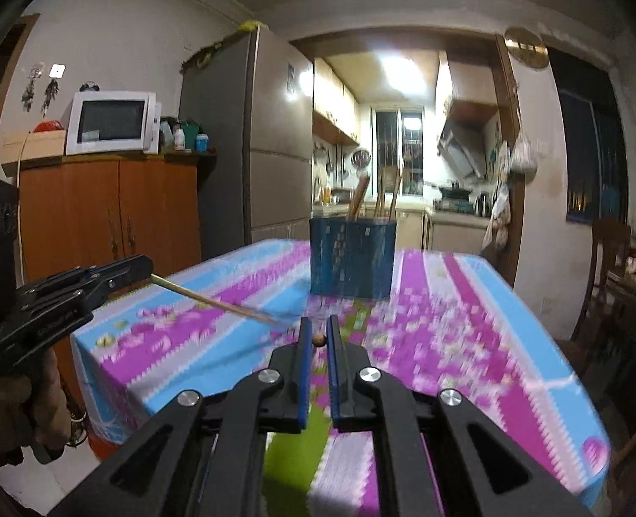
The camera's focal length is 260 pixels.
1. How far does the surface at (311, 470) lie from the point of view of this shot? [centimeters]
14.0cm
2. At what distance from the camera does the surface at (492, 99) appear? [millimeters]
1271mm
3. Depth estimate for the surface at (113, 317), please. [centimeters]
34.1cm
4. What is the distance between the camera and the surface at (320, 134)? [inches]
113.9in
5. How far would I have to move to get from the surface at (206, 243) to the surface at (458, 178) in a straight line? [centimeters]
323.3cm
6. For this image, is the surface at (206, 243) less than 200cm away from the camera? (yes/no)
yes
